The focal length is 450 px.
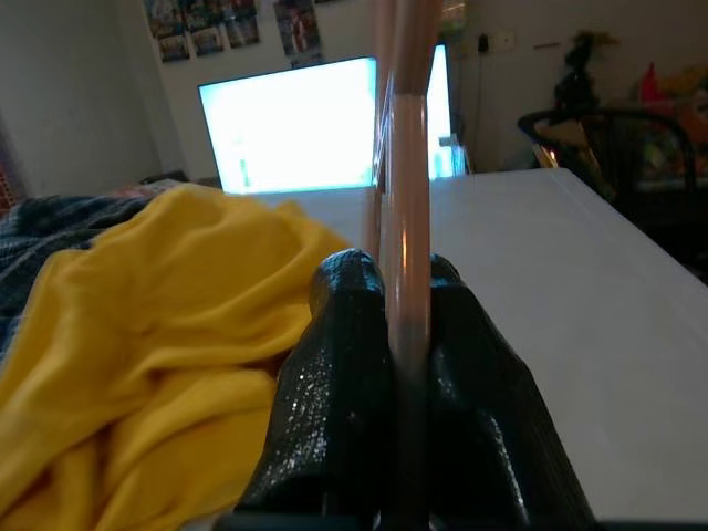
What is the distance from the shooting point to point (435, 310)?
0.07 metres

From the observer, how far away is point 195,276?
0.730ft

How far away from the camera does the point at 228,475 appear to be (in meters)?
0.17

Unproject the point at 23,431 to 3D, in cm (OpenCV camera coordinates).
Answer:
(-11.5, 6.0, 15.5)

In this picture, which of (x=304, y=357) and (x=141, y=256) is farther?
(x=141, y=256)

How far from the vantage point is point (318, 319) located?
68 millimetres

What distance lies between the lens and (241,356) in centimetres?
19.7

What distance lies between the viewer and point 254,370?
0.646 feet

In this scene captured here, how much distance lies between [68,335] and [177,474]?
72mm

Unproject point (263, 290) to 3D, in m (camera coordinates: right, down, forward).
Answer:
(-0.044, 0.015, 0.218)

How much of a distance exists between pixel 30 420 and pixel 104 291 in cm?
6.3

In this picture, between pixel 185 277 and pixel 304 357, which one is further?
pixel 185 277

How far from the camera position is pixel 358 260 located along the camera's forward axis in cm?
8.5

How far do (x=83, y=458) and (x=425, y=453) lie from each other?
0.16 m

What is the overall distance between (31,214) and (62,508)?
0.29 m

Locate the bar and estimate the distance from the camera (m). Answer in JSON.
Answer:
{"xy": [405, 267], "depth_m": 0.066}

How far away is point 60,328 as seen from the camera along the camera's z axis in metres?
0.19
